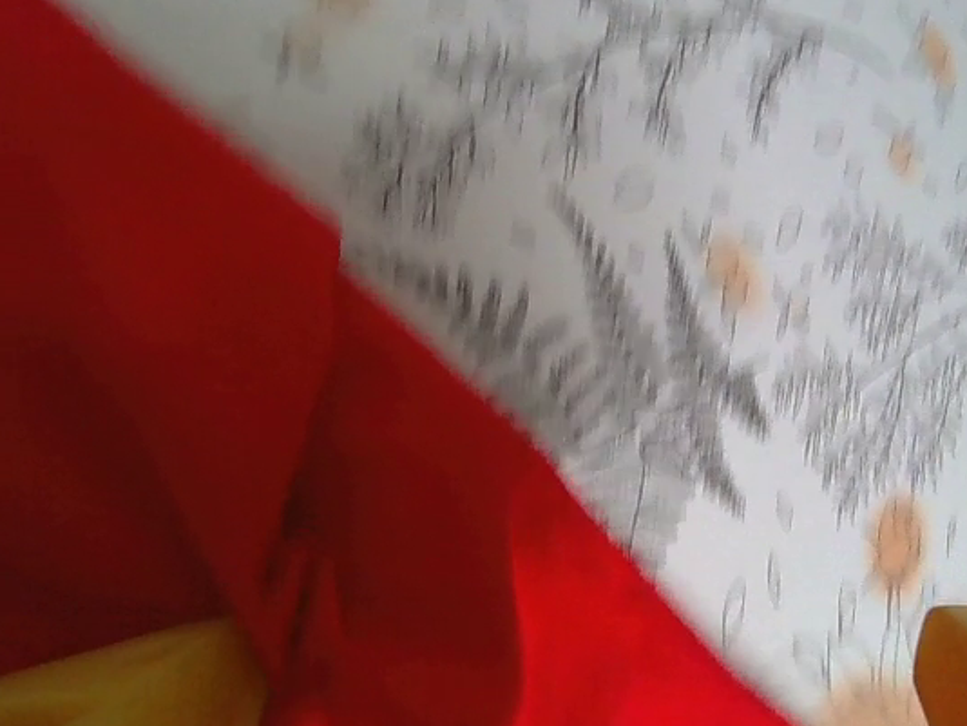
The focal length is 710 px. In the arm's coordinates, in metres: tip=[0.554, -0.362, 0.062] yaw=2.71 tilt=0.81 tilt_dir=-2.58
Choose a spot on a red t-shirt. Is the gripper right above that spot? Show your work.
Red t-shirt: at (171, 404)
Where the gripper would land: (528, 626)
Gap right in the image ≈ -0.051 m
Gap up in the image ≈ 0.029 m
Image right, in the arm's axes = (cos(yaw), sin(yaw)) = (cos(2.71), sin(2.71)) = (-0.908, 0.418)
Image up, in the arm's axes = (-sin(yaw), cos(yaw)) = (-0.418, -0.908)
Move = gap right × image right + gap up × image up = -0.051 × (-0.908, 0.418) + 0.029 × (-0.418, -0.908) = (0.034, -0.048) m
Goal = tip + move = (0.554, -0.362) + (0.034, -0.048) = (0.588, -0.410) m
Distance to move = √(0.034² + (-0.048)²) = 0.059 m
Lined up (within 0.02 m)? 0.059 ≥ 0.02, so no
